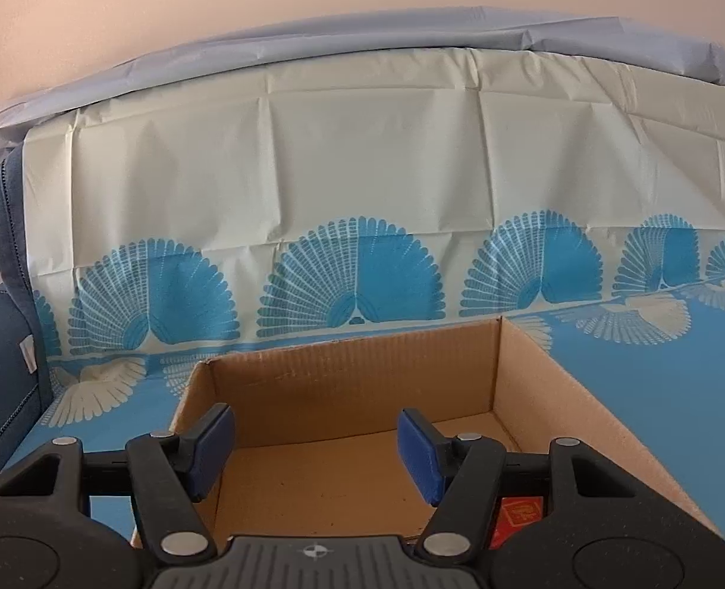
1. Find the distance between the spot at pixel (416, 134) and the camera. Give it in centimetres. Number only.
62.3
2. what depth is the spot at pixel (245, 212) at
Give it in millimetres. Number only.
598
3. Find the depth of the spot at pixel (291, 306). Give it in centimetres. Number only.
62.0
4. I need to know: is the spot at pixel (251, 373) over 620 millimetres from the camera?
no
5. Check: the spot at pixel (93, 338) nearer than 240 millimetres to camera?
no
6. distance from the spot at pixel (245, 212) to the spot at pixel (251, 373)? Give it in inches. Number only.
11.7
